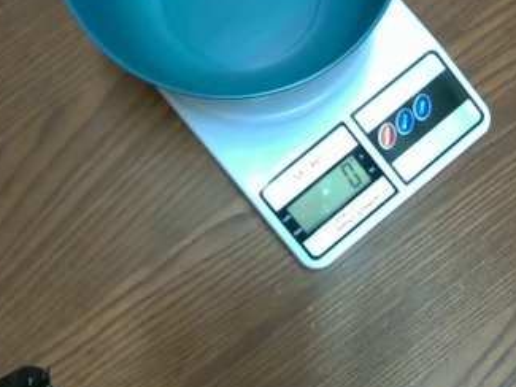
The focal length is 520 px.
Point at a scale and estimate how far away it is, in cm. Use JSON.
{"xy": [329, 149], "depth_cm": 31.4}
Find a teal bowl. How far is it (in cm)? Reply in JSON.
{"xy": [227, 10], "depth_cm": 29.9}
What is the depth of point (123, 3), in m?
0.28
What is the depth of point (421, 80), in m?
0.32
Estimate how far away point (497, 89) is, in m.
0.34
